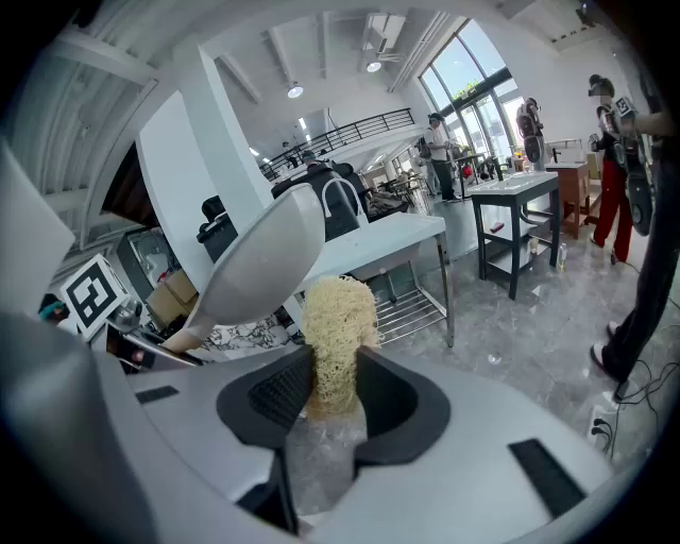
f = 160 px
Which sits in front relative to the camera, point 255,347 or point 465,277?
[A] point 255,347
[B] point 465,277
A
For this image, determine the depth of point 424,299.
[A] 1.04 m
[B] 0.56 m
A
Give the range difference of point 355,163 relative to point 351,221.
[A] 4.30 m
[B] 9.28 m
A
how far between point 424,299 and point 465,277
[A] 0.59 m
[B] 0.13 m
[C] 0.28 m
A
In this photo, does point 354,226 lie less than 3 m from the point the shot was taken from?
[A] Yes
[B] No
A
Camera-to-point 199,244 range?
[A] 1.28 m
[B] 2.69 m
A
